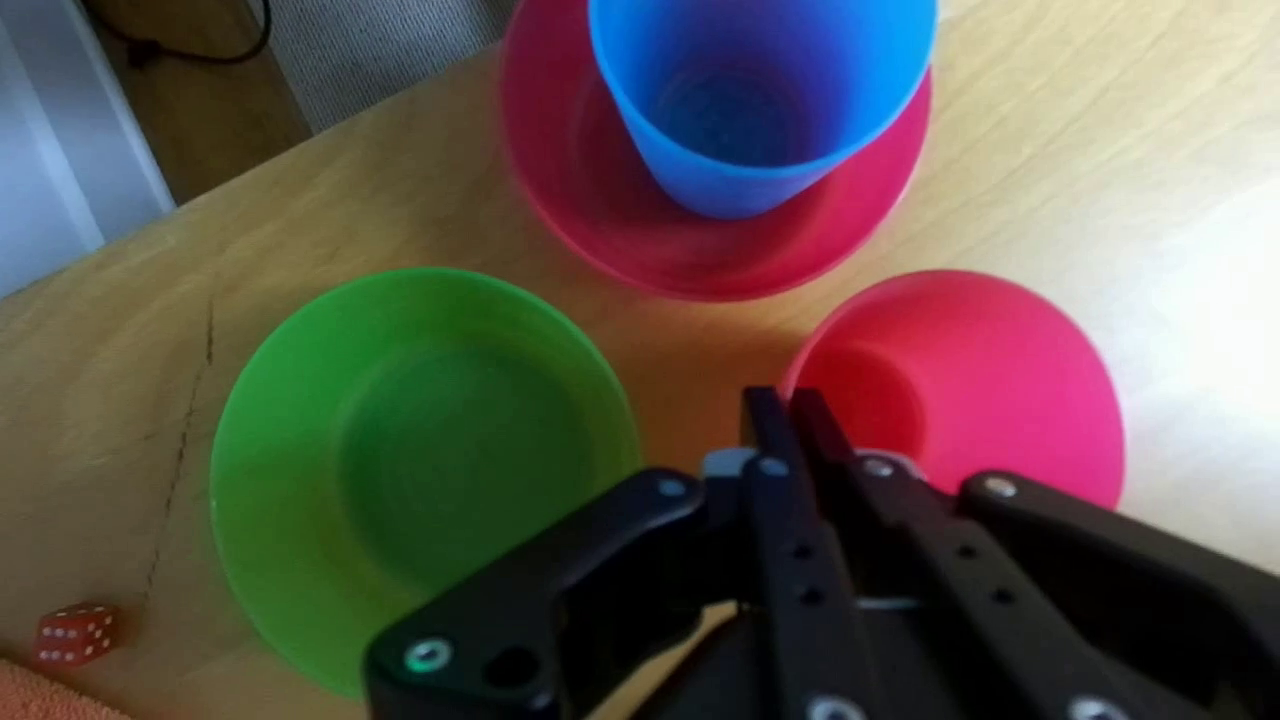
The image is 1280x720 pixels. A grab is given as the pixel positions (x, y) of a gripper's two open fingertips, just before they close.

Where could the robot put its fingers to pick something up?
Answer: [[33, 625], [144, 629]]

